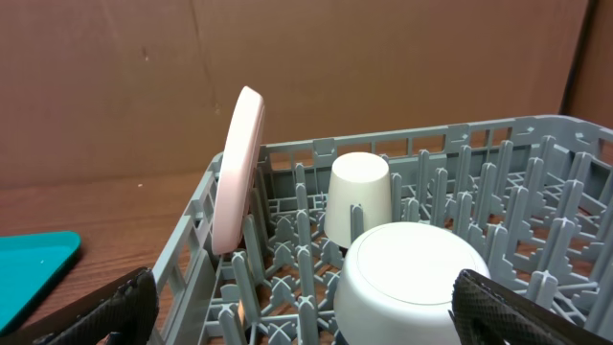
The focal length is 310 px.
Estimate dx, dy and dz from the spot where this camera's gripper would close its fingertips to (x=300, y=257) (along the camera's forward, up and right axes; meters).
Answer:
(0.149, -0.033, -0.003)

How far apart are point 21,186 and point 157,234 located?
44.5 centimetres

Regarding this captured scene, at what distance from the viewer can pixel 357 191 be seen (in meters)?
0.296

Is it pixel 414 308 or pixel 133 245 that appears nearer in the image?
pixel 414 308

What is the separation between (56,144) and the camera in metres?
0.614

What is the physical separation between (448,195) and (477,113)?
25.8 cm

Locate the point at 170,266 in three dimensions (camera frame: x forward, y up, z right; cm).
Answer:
(24.0, -7.4, -10.3)

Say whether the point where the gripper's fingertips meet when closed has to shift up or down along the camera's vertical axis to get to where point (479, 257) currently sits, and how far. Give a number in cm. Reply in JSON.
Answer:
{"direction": "down", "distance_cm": 2.5}

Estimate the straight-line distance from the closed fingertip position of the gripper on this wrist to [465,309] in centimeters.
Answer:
4.7

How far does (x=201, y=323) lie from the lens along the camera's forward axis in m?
0.276

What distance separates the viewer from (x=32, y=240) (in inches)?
17.65

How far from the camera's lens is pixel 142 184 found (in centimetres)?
60.9

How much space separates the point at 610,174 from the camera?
0.353m

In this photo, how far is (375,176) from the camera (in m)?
0.297

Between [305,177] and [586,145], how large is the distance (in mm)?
361

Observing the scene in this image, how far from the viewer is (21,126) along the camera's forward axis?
23.55 inches

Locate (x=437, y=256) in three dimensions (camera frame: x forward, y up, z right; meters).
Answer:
(0.218, -0.060, 0.094)

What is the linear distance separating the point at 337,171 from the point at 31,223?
21.24 inches

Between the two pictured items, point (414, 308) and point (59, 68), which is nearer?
point (414, 308)

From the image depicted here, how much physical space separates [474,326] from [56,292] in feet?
1.475

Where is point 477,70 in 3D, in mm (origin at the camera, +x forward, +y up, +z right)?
(568, 185, 320)

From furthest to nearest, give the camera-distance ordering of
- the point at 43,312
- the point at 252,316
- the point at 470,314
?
the point at 43,312
the point at 252,316
the point at 470,314

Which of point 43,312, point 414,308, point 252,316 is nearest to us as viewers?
point 414,308

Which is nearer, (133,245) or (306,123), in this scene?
(133,245)

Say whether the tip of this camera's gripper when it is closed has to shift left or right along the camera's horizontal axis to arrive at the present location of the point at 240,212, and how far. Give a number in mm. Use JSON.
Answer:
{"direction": "left", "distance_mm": 55}

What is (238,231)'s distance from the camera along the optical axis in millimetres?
282

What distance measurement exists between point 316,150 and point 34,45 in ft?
1.742
